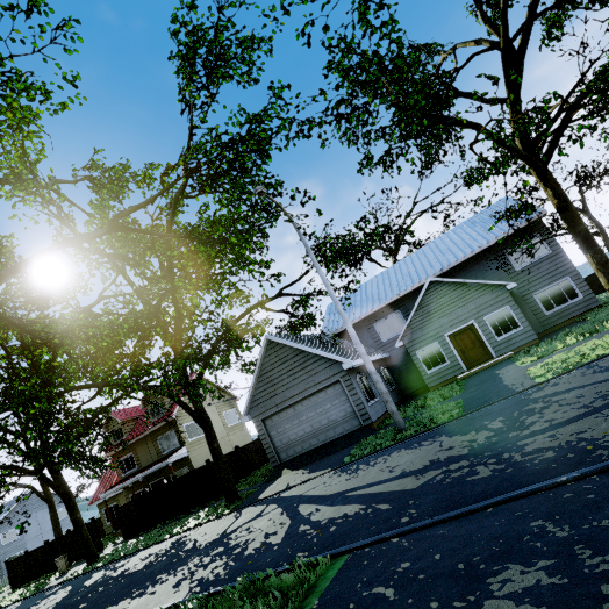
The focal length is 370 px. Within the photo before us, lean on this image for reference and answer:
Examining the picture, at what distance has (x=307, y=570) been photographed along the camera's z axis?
5237 mm

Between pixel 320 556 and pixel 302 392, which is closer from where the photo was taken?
pixel 320 556

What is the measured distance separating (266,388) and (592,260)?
47.9 feet

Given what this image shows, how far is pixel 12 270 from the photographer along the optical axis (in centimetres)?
1022

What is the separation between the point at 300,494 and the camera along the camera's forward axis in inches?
451

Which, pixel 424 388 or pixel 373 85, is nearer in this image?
pixel 373 85

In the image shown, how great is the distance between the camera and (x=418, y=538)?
4.79 metres

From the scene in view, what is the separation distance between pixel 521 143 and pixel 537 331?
13.2 m

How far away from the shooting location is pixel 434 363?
20.8m

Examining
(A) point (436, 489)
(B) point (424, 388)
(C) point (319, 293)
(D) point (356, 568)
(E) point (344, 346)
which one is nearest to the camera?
(D) point (356, 568)

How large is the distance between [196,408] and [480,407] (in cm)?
1271

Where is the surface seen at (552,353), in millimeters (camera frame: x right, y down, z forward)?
(9417, 1922, 14065)

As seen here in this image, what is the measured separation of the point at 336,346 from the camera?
2114cm

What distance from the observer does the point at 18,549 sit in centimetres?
4595

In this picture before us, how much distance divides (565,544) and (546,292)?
21713mm

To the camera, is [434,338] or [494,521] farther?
[434,338]

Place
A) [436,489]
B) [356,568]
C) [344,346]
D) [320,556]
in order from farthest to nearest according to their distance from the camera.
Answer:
1. [344,346]
2. [436,489]
3. [320,556]
4. [356,568]

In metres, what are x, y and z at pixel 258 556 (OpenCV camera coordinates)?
(-0.94, 5.18, 7.36)

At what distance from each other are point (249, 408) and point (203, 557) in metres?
10.4

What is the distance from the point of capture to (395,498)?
22.5 feet

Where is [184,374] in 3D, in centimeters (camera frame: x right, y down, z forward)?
(-588, 350, 1801)

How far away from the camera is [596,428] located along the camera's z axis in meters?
5.61

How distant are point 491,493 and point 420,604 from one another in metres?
2.46
